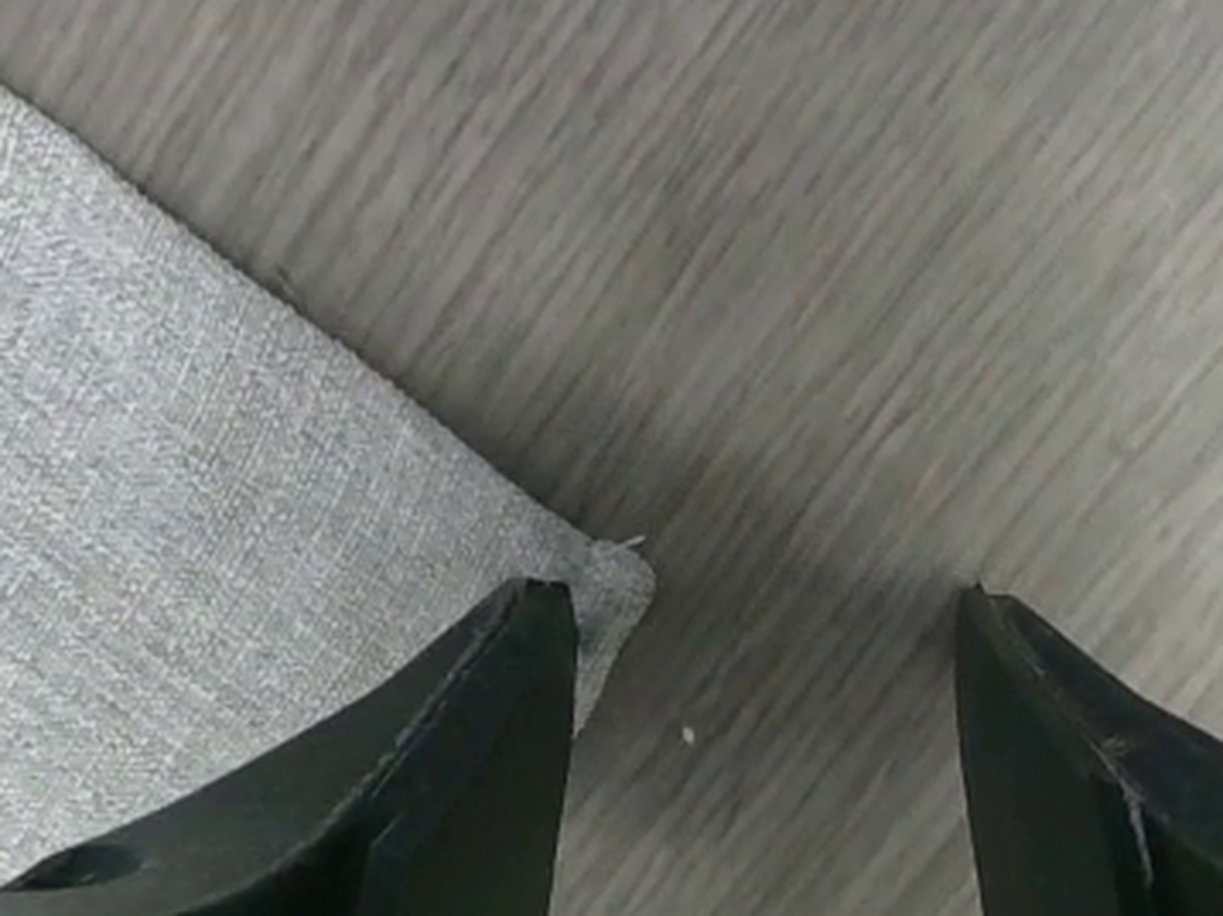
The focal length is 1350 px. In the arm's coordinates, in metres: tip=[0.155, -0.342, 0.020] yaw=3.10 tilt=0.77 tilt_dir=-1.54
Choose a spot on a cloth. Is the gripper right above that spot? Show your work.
Cloth: pixel (63, 524)
Where the gripper would land: (766, 614)
Offset right in the image ≈ -0.083 m
Offset up in the image ≈ 0.010 m
Image right, in the arm's axes = (cos(yaw), sin(yaw)) = (cos(3.10), sin(3.10)) = (-0.999, 0.042)
Image up, in the arm's axes = (-sin(yaw), cos(yaw)) = (-0.042, -0.999)
Move = offset right · image right + offset up · image up = -0.083 · (-0.999, 0.042) + 0.010 · (-0.042, -0.999) = (0.082, -0.013) m
New position = tip + move = (0.155, -0.342) + (0.082, -0.013) = (0.237, -0.355) m
Distance to move = √(0.082² + (-0.013)²) = 0.083 m
Lined up (within 0.02 m)? 0.083 ≥ 0.02, so no
